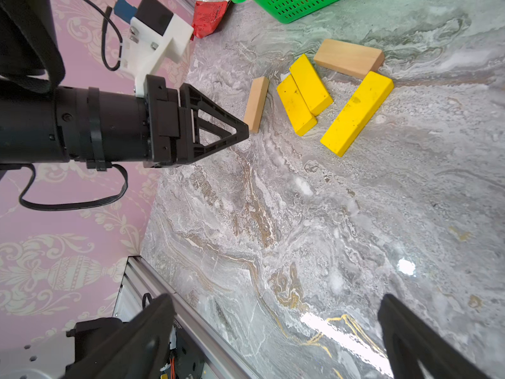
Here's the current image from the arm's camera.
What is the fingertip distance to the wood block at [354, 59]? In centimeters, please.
Looks like 26.8 centimeters.
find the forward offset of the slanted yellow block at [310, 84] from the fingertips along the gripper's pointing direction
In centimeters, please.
Around 25.5 centimeters forward.
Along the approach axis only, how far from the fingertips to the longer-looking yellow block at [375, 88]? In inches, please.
Approx. 7.4 inches.
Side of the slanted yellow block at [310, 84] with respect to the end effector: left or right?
Right, that's it.
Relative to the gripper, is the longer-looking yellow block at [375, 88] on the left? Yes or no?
no
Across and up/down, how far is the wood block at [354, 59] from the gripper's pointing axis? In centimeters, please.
Go 9.5 centimeters right and 10.0 centimeters up.
